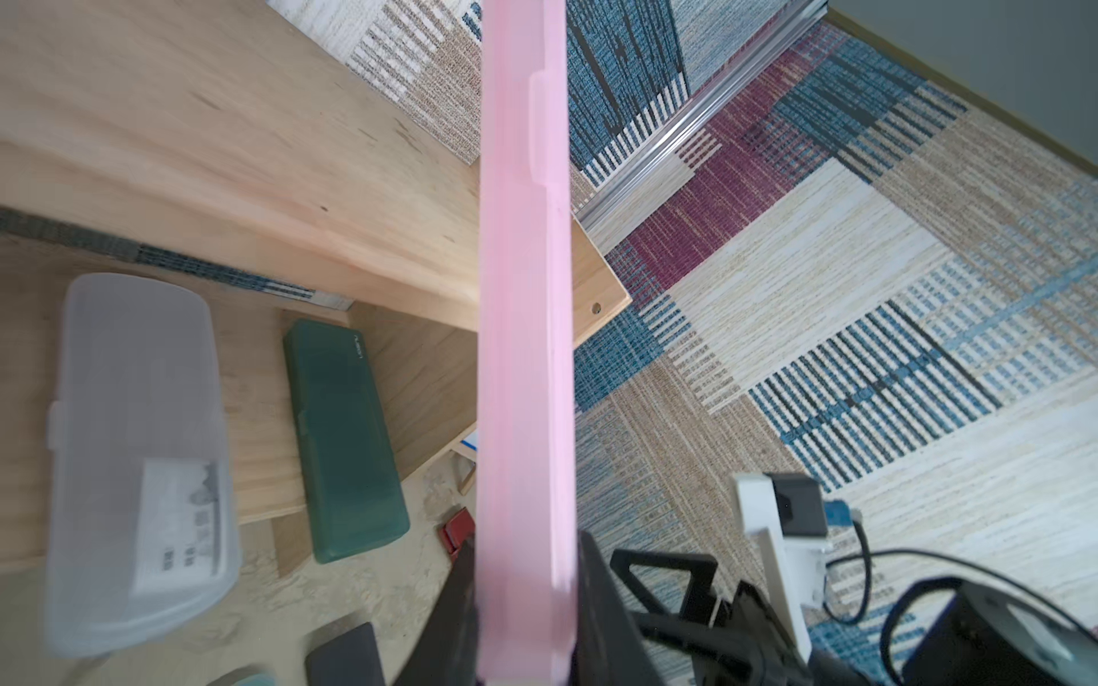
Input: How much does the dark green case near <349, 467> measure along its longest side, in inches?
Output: around 8 inches
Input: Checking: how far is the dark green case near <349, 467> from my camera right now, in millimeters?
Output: 305 millimeters from the camera.
